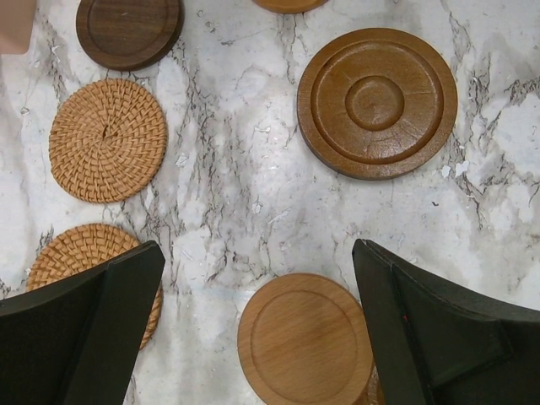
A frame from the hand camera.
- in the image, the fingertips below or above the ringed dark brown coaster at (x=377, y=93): below
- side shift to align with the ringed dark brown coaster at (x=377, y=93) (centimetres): right by 8.3
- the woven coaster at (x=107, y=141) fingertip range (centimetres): 17.4
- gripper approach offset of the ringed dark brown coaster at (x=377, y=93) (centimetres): 13.0
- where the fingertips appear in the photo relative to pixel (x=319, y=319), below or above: above
